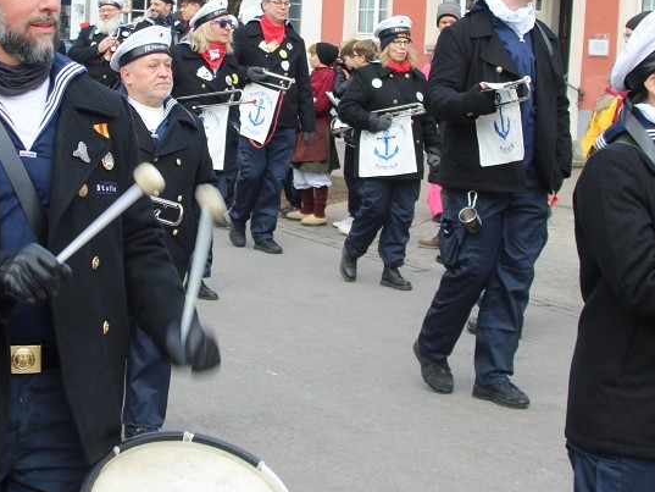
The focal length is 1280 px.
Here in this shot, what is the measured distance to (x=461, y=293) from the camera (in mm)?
6692

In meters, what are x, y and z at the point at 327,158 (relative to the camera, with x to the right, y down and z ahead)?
(0.00, -0.90, 13.02)

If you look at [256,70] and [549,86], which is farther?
[256,70]

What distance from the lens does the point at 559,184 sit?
6757 millimetres

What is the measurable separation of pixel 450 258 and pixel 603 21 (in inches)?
544

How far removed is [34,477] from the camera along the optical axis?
2.93 m

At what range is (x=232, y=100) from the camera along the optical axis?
10780mm

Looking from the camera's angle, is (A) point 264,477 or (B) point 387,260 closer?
(A) point 264,477

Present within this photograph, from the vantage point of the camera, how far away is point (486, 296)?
674cm

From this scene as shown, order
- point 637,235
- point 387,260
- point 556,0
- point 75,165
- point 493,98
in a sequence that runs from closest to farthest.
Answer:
1. point 75,165
2. point 637,235
3. point 493,98
4. point 387,260
5. point 556,0

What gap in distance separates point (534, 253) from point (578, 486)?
304cm

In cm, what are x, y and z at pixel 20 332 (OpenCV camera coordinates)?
(-70, 20, 286)

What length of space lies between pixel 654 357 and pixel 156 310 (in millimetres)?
1423

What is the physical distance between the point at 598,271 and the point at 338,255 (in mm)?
7726

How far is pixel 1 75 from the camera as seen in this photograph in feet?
9.42

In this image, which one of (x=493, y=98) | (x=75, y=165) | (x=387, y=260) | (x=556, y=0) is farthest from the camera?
(x=556, y=0)

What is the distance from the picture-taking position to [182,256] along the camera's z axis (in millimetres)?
6185

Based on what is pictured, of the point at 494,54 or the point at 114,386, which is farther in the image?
the point at 494,54

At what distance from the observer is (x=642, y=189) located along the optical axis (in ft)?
11.7

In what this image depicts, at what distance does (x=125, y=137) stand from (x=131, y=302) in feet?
1.32

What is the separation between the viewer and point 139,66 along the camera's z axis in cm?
637

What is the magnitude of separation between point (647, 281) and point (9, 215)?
5.50ft

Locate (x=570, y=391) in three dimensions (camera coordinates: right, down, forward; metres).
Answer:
(0.68, 0.41, 3.72)
